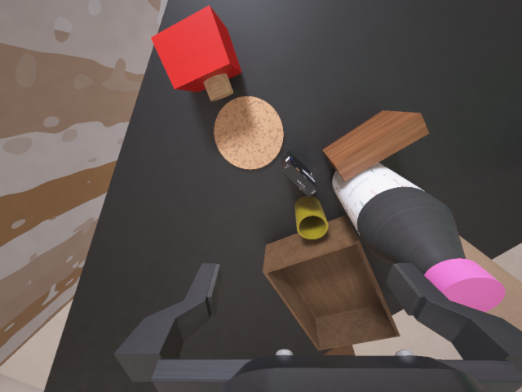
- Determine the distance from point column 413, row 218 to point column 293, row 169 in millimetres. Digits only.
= 114
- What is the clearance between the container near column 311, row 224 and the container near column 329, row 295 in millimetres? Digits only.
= 18
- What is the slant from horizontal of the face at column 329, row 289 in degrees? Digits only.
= 0
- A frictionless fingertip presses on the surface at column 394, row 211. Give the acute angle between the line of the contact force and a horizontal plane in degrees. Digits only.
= 27
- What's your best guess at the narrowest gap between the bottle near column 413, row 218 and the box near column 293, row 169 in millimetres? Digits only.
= 28
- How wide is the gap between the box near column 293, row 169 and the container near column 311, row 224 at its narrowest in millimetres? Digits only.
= 28
